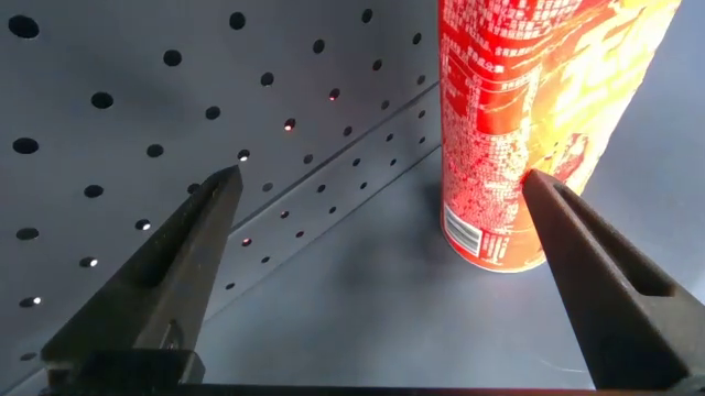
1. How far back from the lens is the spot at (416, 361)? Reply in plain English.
From where the picture was taken, the spot at (416, 361) is about 18.3 centimetres away.
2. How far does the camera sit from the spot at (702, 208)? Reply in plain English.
The spot at (702, 208) has a depth from the camera of 20.2 centimetres.
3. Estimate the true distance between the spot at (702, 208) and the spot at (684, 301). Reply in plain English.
The distance of the spot at (702, 208) from the spot at (684, 301) is about 18.1 centimetres.
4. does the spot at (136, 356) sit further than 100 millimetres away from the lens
no
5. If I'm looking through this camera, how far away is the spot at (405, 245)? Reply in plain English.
The spot at (405, 245) is at a depth of 21.7 centimetres.
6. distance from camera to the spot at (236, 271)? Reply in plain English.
In this image, the depth of the spot at (236, 271) is roughly 19.8 centimetres.
